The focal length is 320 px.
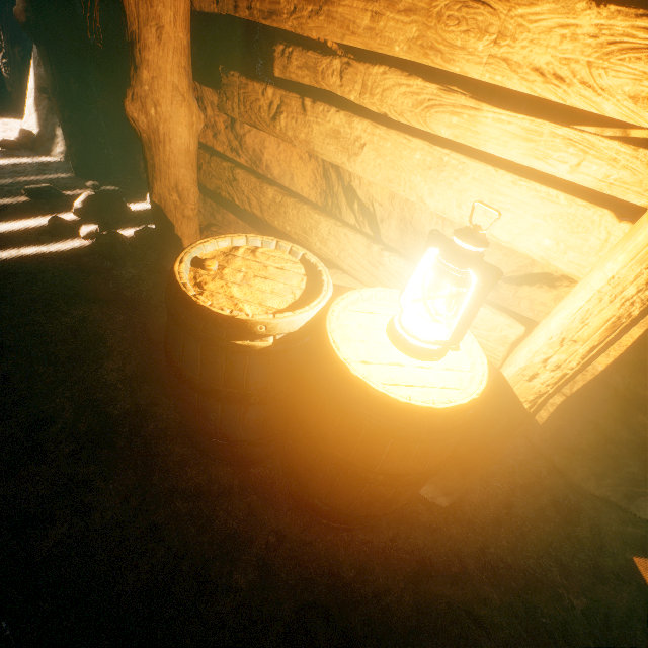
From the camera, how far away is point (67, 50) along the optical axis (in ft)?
9.50

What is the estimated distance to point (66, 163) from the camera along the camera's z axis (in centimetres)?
371

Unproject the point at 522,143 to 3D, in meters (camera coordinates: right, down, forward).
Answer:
(0.74, -0.67, 1.20)

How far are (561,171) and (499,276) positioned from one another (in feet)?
2.02

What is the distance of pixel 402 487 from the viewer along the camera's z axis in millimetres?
1147

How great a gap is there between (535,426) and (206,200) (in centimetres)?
351

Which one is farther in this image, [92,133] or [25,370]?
[92,133]

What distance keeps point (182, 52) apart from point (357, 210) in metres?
1.40

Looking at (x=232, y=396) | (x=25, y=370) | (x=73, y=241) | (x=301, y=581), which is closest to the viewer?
(x=232, y=396)

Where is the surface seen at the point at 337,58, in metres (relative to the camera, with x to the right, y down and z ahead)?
(0.06, -1.24, 1.51)

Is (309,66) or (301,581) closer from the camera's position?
(301,581)

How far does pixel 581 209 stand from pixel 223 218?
9.97 feet

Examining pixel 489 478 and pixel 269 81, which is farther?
pixel 269 81

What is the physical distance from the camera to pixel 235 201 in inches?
92.4

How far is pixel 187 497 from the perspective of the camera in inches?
60.1

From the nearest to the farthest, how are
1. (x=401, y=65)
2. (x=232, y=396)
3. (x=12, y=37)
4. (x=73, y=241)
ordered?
(x=232, y=396)
(x=401, y=65)
(x=73, y=241)
(x=12, y=37)

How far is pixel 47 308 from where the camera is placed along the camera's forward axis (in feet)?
6.82

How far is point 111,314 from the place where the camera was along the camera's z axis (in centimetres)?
216

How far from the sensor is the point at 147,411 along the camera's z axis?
174cm

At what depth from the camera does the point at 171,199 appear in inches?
94.3

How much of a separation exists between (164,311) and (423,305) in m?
1.70

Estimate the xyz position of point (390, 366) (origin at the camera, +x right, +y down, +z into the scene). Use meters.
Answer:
(0.22, 0.14, 1.07)

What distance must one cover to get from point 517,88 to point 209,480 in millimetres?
2098
